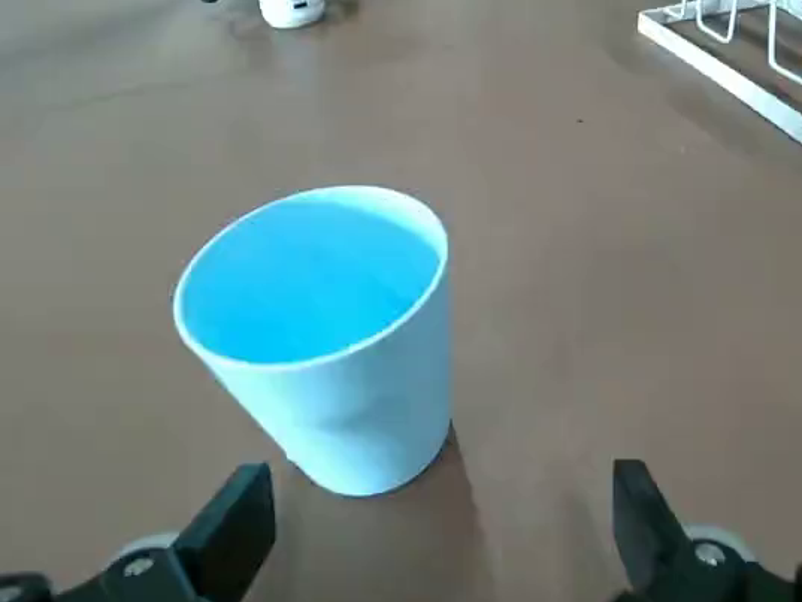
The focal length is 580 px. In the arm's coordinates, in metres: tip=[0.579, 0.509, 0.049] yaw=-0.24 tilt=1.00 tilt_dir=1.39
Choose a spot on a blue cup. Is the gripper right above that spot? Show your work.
Blue cup: at (309, 305)
Spot straight below the gripper: (466, 539)
Error right in the image ≈ -0.051 m
Error up in the image ≈ 0.062 m
Image right, in the arm's axes = (cos(yaw), sin(yaw)) = (cos(-0.24), sin(-0.24)) = (0.971, -0.238)
Image up, in the arm's axes = (-sin(yaw), cos(yaw)) = (0.238, 0.971)
Move = error right × image right + error up × image up = -0.051 × (0.971, -0.238) + 0.062 × (0.238, 0.971) = (-0.035, 0.072) m
Goal = tip + move = (0.579, 0.509) + (-0.035, 0.072) = (0.544, 0.581) m
Distance to move = √((-0.035)² + 0.072²) = 0.080 m
Lined up (within 0.02 m)? 0.080 ≥ 0.02, so no
